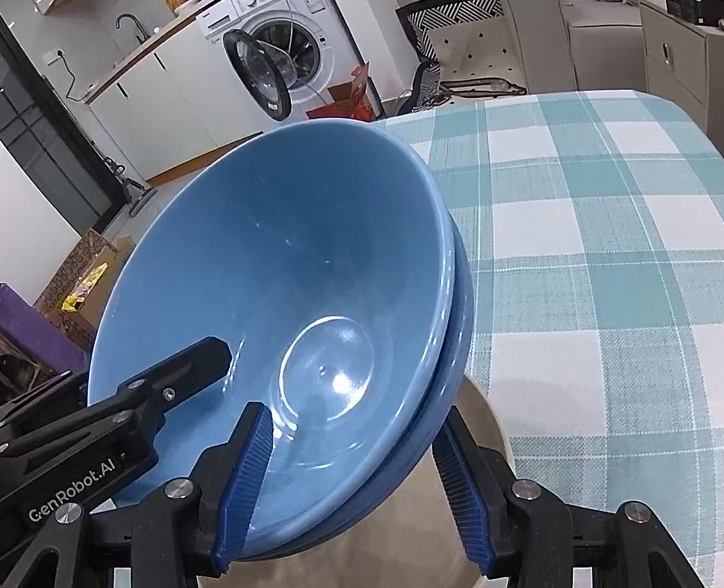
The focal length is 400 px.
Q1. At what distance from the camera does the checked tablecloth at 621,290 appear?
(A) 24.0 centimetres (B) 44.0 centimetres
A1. A

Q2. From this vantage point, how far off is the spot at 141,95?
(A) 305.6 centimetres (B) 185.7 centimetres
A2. B

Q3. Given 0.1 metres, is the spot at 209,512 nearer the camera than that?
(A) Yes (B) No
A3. A

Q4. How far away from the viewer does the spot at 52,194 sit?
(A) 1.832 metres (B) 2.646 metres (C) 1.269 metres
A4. A

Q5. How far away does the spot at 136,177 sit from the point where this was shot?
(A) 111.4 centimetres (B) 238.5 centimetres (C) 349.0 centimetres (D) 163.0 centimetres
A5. B

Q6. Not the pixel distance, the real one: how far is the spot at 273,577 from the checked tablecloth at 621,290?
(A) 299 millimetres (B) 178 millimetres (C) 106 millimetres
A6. A

